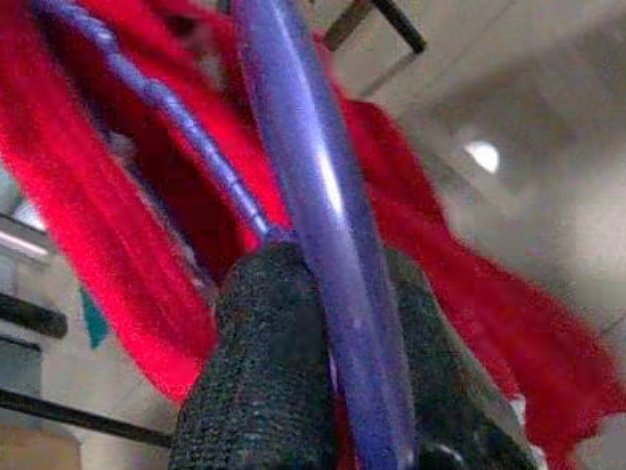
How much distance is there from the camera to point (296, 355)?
63mm

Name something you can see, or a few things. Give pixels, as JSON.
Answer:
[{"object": "purple hanger", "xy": [309, 213]}]

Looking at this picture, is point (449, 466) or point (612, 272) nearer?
point (449, 466)

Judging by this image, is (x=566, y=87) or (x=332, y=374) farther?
(x=566, y=87)

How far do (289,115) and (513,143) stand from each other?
0.957 metres

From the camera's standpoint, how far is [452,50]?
111.4 centimetres

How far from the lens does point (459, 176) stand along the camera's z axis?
1010 mm

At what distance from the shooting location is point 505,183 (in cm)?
95.2

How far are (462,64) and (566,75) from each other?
7.38 inches

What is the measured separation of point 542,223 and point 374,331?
0.886 metres

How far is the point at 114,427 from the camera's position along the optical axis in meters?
0.874

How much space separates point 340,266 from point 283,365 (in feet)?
0.037

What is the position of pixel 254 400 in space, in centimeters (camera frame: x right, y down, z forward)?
(-0.5, 1.5, 5.9)

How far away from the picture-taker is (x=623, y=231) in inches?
32.57

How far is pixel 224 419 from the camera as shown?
0.060 m

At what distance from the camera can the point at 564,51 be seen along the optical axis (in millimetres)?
968

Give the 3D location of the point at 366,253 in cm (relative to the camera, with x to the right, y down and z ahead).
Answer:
(0.5, 0.2, 6.5)
